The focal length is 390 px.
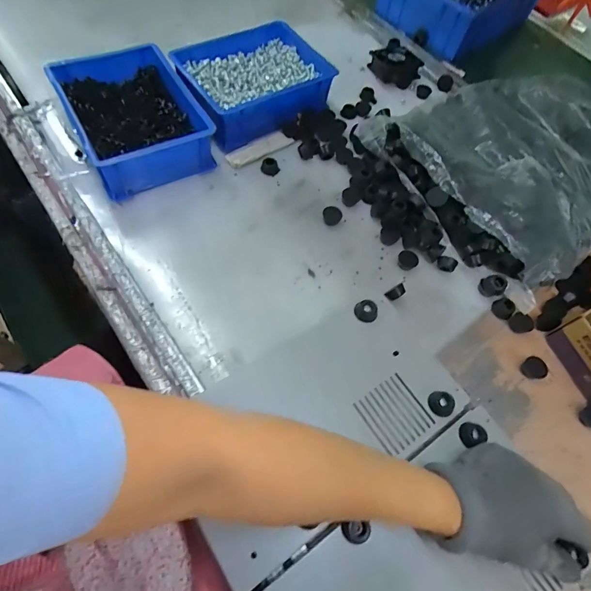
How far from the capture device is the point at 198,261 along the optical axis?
45.4cm

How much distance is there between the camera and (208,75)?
21.34 inches

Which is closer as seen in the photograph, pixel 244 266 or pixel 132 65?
pixel 244 266

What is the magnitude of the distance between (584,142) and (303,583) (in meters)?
0.62

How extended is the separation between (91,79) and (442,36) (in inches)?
23.08

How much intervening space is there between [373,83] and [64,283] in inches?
49.36

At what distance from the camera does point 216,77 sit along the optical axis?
546 mm

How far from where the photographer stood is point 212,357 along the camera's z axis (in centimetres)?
39.9

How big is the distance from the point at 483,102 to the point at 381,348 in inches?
16.17

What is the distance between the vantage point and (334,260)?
47.4 centimetres

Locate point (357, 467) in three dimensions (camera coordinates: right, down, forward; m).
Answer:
(0.043, 0.119, 0.268)

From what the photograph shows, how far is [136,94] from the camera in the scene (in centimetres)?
52.1

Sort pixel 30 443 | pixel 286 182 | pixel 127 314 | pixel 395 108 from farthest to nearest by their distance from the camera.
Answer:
1. pixel 395 108
2. pixel 286 182
3. pixel 127 314
4. pixel 30 443

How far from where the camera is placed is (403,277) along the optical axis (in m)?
0.47

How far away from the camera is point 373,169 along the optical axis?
515mm

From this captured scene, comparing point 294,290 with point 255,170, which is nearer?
point 294,290

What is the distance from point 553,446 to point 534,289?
0.18 meters

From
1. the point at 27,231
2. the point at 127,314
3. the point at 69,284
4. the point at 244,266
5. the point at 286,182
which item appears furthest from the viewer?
the point at 69,284

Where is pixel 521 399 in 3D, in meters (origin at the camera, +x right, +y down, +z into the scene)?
(0.242, 0.111, 0.415)

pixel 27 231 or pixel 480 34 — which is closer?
pixel 480 34

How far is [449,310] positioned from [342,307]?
0.422ft

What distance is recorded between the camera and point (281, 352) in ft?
1.32

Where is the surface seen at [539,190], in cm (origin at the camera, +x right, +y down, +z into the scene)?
(28.7, -12.4, 45.4)
